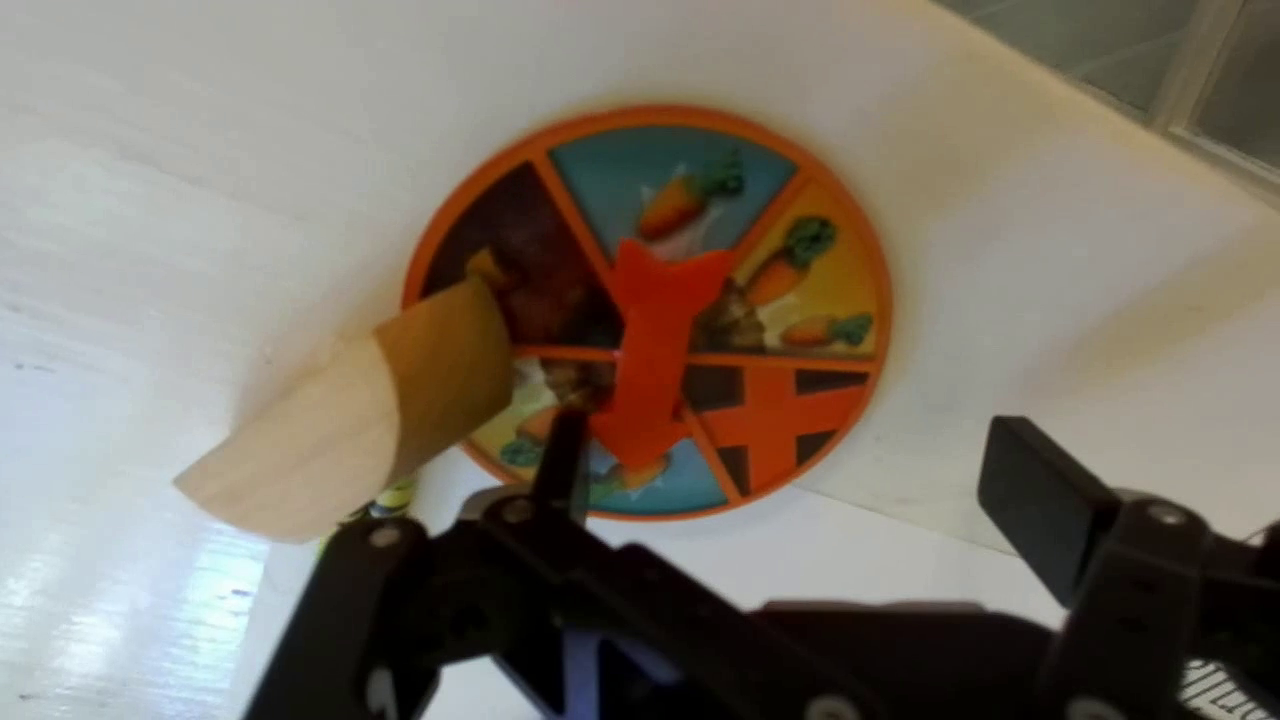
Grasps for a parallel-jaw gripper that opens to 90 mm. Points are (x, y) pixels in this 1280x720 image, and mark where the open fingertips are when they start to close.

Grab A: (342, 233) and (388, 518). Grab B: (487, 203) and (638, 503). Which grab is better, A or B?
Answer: A

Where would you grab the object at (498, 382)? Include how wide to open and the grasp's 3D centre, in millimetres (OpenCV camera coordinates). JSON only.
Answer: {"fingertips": [[271, 288], [427, 478]], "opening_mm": 51, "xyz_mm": [-57, 6, 144]}

